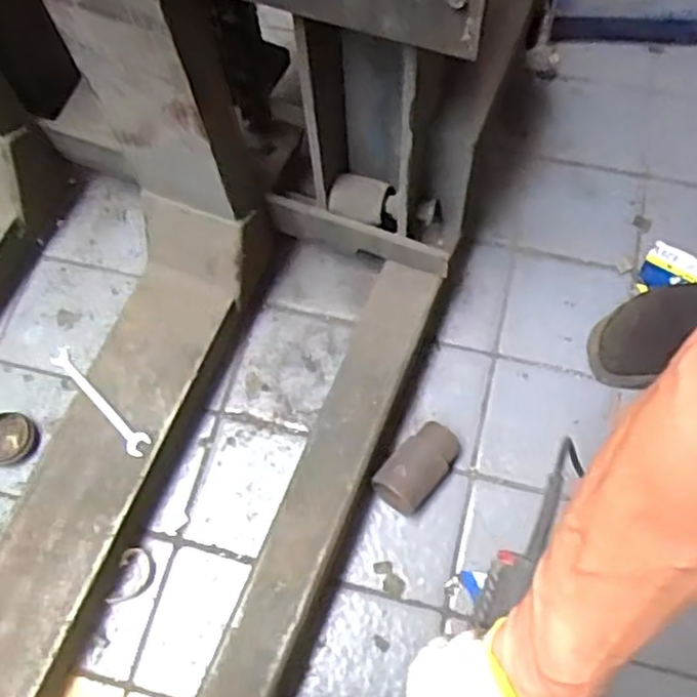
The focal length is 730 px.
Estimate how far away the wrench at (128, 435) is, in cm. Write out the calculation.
Opposite edges: (55, 356), (145, 452)
Physical size across the line of sight ≈ 14.8 cm
Apparent size = √((145 - 55)² + (452 - 356)²) = 132 px
Distance from the camera = focal length · physical size / apparent size = 730 · 14.8 / 132 = 81.8 cm
